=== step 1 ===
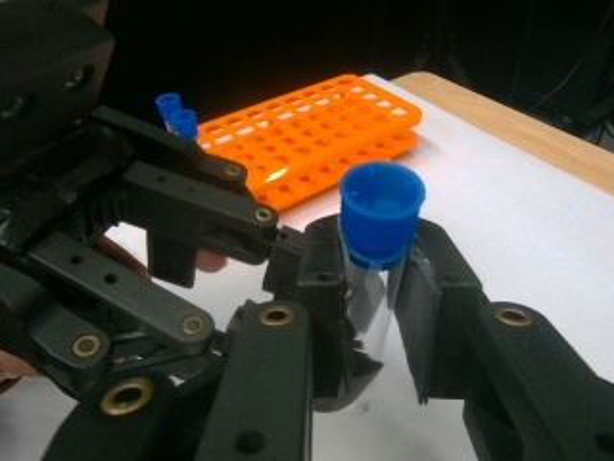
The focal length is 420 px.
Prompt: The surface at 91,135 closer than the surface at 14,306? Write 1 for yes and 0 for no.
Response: 0

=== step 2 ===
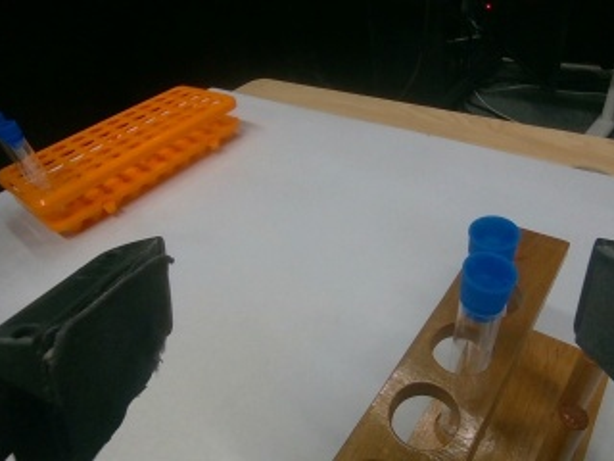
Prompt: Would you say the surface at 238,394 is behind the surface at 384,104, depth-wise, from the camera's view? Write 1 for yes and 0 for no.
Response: 0

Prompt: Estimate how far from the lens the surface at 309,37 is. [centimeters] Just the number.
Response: 159.2

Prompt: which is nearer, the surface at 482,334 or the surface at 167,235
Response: surface at 482,334

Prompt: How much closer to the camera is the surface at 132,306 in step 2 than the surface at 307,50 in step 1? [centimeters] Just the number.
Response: 111.4

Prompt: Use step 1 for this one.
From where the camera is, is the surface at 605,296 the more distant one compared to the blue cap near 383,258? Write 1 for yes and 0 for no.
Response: 1

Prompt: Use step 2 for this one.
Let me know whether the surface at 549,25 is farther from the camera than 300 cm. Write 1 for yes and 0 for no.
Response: 0

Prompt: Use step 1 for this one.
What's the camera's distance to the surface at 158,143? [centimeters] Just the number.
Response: 14.4

